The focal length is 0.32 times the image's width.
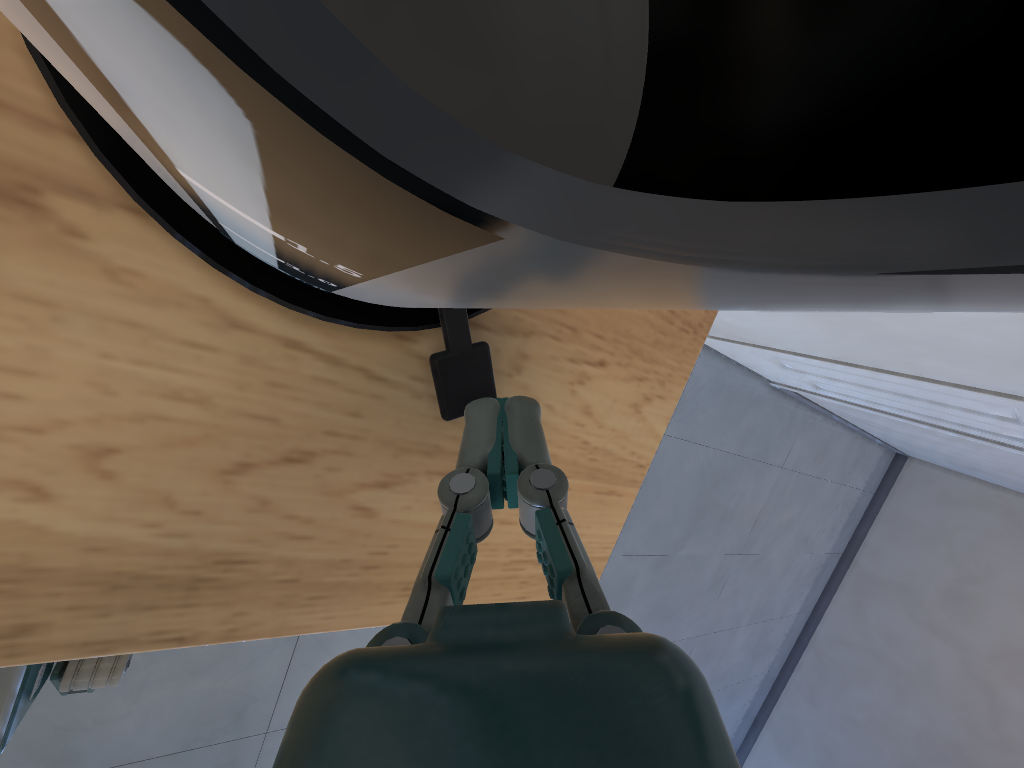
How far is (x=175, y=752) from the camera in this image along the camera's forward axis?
3.296ft

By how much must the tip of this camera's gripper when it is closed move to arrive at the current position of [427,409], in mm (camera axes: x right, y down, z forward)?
(-41, -3, 73)

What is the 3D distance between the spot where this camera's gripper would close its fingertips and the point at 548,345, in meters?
0.107

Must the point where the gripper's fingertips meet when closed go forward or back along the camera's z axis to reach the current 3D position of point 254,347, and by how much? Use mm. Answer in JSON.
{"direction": "forward", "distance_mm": 30}

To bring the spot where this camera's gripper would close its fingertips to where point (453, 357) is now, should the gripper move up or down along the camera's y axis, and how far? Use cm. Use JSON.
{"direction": "up", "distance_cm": 2.7}

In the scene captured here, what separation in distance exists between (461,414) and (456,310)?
0.142 feet

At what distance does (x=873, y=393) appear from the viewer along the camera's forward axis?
4.124 ft

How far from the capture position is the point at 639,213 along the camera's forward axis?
0.019 metres

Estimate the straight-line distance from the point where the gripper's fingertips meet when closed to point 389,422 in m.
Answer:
0.088

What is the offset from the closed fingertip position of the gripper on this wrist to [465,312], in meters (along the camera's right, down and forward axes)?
(-0.015, -0.044, 0.025)

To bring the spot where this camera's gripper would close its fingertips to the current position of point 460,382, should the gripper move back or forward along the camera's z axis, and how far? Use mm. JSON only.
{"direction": "forward", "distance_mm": 32}

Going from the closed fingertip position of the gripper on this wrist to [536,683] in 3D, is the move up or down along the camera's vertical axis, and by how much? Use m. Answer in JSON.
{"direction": "down", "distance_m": 0.022}

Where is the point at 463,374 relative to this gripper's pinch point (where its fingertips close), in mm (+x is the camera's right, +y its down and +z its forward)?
(-17, -20, 32)

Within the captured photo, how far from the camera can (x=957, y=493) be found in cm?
288.8

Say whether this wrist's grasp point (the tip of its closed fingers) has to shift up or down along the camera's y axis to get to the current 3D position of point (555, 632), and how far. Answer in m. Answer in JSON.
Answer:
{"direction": "down", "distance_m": 0.021}

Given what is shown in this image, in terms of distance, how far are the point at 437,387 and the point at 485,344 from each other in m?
0.026

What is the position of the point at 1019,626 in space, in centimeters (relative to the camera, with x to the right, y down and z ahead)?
(347.2, 165.9, 253.2)

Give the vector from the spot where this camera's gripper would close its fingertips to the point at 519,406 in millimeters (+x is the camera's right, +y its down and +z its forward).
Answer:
(5, -9, -3)

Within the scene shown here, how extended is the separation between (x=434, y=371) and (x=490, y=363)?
2.4 cm

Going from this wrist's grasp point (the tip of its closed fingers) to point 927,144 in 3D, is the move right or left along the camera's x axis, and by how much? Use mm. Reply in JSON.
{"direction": "right", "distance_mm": 62}
